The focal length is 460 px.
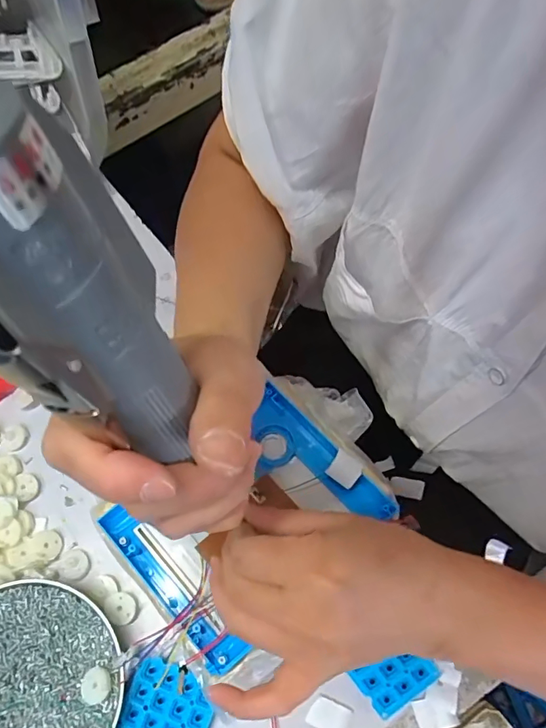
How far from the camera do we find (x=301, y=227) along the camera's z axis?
347 mm

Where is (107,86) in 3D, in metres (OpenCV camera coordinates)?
(-0.185, -0.284, 0.553)

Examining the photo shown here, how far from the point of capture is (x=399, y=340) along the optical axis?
0.352m

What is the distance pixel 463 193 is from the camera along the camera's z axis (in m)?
0.274

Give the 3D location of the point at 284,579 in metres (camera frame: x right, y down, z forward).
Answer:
(0.005, 0.103, 0.202)

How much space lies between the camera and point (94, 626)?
0.284m

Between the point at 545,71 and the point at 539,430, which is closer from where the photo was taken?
the point at 545,71

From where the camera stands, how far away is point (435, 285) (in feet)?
0.992

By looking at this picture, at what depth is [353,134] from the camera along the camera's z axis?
313 millimetres

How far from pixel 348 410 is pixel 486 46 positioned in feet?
0.671

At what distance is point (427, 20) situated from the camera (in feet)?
0.838

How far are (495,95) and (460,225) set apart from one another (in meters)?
0.054

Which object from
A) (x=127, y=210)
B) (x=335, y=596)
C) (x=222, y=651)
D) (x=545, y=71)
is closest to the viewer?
(x=335, y=596)

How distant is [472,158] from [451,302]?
0.072m

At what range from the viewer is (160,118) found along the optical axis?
58.7 cm

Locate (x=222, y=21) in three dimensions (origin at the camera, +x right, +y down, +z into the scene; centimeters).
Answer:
(-6.5, -36.0, 60.3)

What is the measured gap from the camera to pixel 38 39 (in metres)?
0.505

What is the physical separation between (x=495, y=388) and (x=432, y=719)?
0.723 ft

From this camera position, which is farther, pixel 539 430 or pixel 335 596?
pixel 539 430

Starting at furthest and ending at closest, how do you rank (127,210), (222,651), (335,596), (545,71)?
1. (127,210)
2. (222,651)
3. (545,71)
4. (335,596)

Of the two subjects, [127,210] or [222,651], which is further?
[127,210]

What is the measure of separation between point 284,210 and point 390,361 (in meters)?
0.131

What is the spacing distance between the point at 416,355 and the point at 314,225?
0.372 ft
